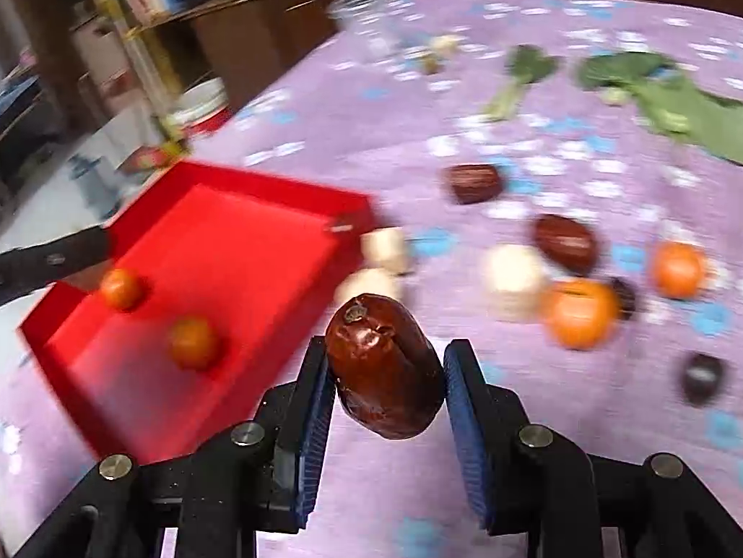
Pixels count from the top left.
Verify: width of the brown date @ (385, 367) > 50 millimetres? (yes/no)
no
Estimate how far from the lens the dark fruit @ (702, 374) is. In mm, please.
161 millimetres
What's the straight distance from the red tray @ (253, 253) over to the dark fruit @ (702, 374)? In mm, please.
299 millimetres
